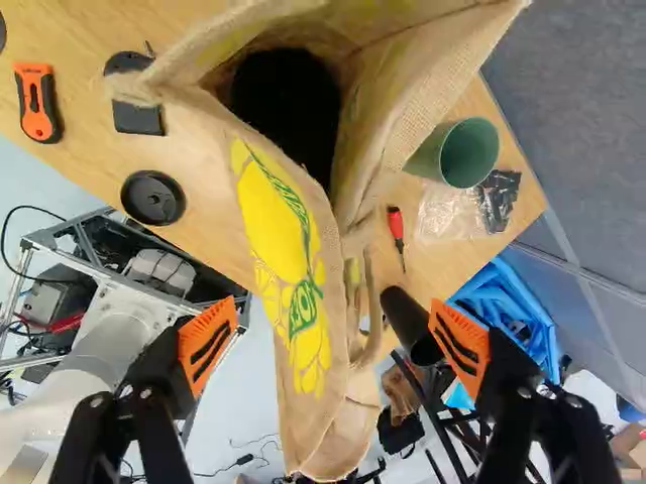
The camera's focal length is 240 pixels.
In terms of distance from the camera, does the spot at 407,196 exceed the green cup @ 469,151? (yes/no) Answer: yes
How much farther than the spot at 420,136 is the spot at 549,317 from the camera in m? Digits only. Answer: 1.273
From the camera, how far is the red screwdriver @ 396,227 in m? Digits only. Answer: 0.490
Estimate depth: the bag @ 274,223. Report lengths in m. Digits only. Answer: 0.314
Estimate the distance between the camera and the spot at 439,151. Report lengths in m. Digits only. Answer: 0.293
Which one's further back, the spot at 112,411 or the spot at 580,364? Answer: spot at 580,364
